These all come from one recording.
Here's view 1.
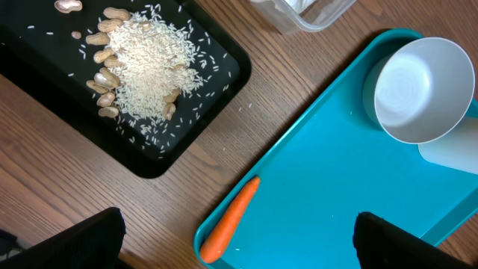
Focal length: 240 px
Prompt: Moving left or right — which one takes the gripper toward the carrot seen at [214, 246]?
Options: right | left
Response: left

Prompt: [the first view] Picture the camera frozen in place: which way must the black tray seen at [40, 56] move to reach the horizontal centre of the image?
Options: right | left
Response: right

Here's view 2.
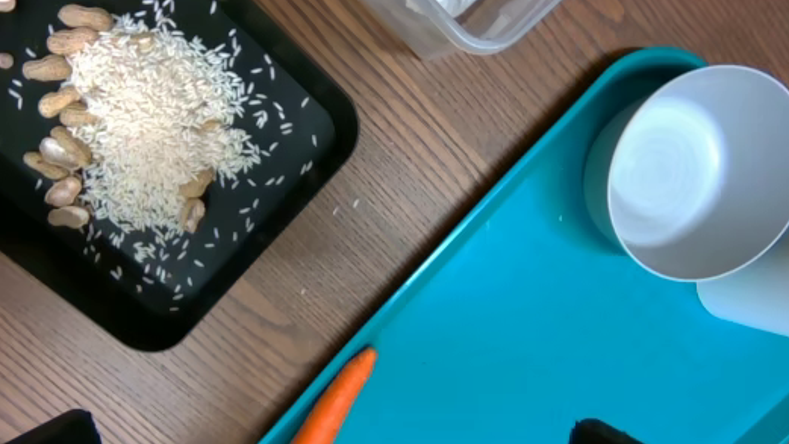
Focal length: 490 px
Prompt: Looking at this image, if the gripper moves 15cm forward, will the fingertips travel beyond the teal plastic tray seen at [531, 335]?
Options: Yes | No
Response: No

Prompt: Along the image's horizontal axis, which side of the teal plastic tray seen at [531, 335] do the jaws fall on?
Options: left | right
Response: left

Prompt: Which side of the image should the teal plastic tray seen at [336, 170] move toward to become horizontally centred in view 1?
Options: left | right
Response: left

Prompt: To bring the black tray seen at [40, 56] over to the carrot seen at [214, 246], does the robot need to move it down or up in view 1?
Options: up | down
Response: down

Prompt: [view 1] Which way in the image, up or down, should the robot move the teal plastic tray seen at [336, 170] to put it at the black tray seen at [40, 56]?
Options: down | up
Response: up

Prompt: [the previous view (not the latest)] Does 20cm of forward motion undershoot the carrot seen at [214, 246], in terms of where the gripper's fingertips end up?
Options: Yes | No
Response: No

